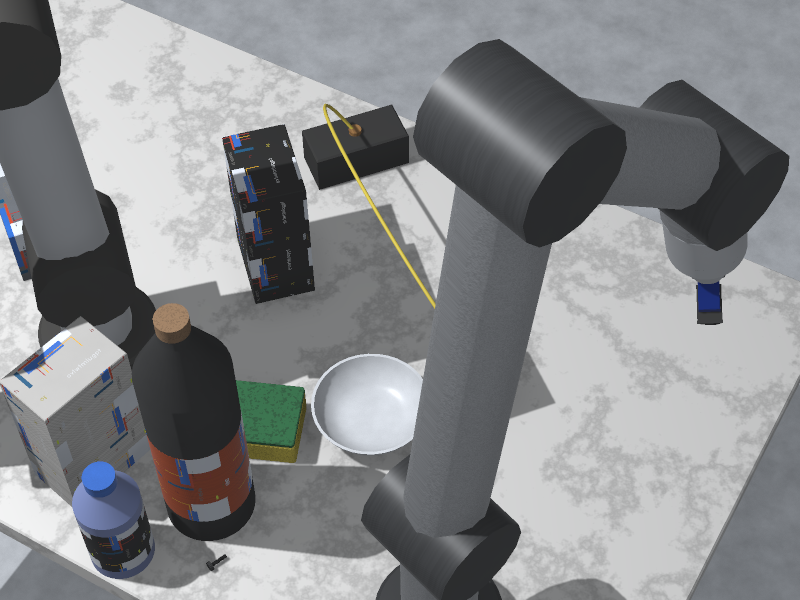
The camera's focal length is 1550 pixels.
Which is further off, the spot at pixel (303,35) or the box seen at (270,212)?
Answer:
That's the spot at pixel (303,35).
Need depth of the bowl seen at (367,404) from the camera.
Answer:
The depth is 1.60 meters.
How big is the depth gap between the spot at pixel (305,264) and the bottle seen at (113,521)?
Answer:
Just about 0.24 meters.
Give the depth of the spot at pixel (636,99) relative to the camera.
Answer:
Around 3.00 meters.
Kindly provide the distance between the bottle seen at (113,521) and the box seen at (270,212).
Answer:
Roughly 0.35 meters in a straight line.
